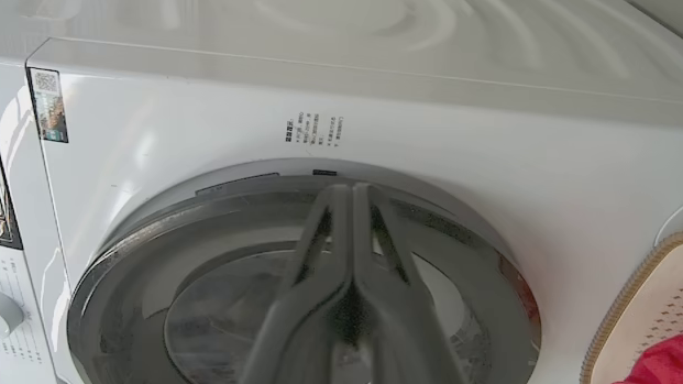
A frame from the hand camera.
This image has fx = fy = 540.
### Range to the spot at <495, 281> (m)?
Around 0.491 m.

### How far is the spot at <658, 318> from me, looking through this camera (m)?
Around 0.556 m.

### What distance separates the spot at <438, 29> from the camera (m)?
Around 0.545 m.

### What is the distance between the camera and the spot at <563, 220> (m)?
Around 0.500 m.

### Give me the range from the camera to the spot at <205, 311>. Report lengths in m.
Around 0.570 m.

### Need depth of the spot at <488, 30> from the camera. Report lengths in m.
Around 0.560 m.

